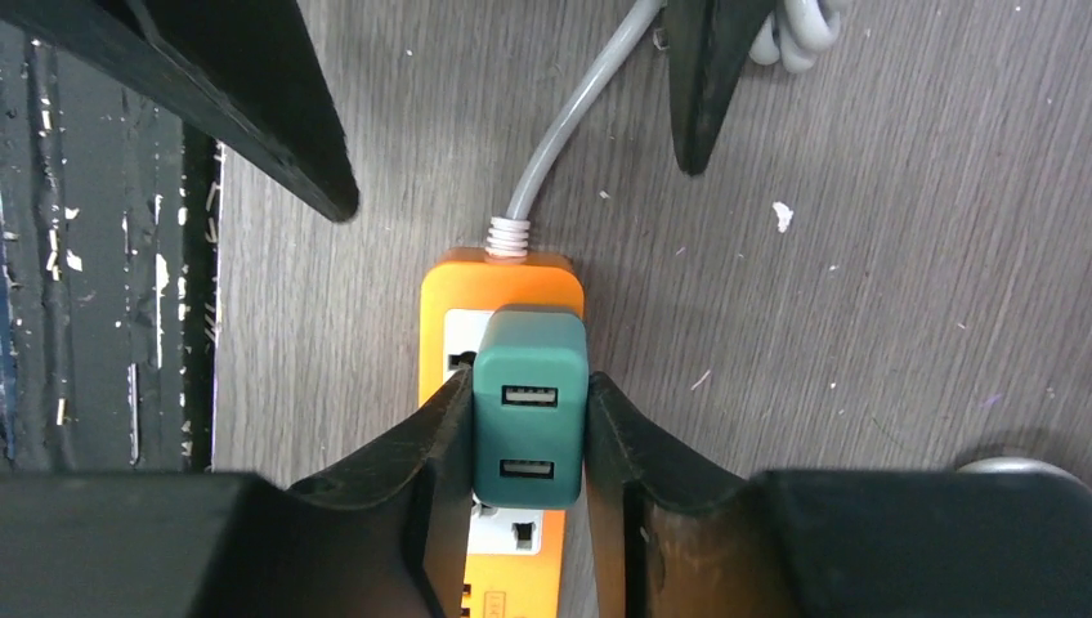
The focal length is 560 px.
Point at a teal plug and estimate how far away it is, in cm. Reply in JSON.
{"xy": [532, 353], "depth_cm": 12.3}
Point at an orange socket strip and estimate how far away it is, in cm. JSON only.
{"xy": [475, 282], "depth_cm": 16.3}
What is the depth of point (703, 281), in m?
0.198
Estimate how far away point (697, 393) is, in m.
0.207
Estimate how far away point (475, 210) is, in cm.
18.9
